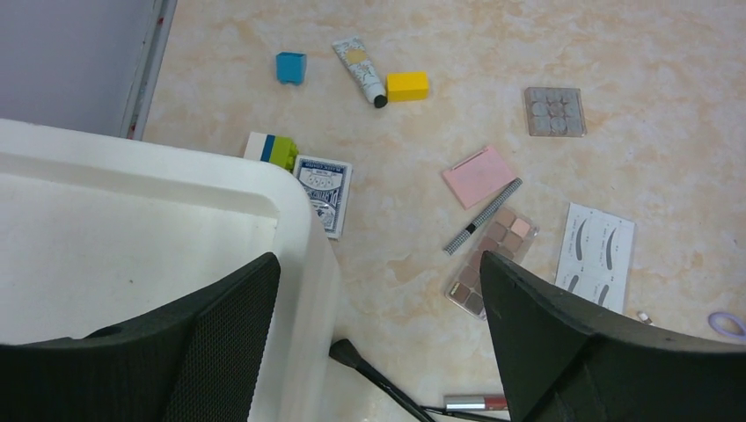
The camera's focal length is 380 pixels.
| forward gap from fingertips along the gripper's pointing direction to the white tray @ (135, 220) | 3.6 centimeters |
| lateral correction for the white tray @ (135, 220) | left |
